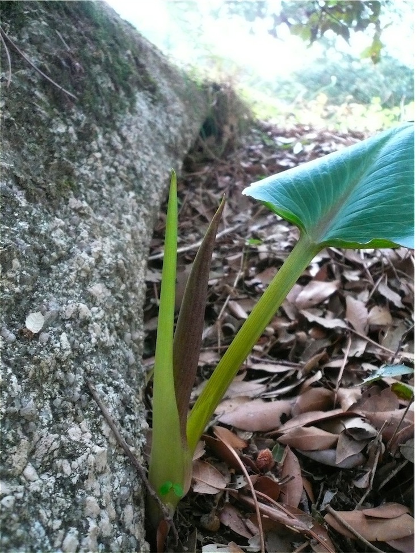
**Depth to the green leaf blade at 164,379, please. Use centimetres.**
Approx. 26.0 centimetres.

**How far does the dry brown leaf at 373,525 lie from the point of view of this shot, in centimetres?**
Approx. 29.0 centimetres.

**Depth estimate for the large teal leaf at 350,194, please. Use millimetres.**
Approx. 327 millimetres.

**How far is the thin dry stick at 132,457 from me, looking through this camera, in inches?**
Approx. 10.6 inches.

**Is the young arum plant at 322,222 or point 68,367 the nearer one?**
Point 68,367.

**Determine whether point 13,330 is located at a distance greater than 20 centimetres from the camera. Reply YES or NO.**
YES.

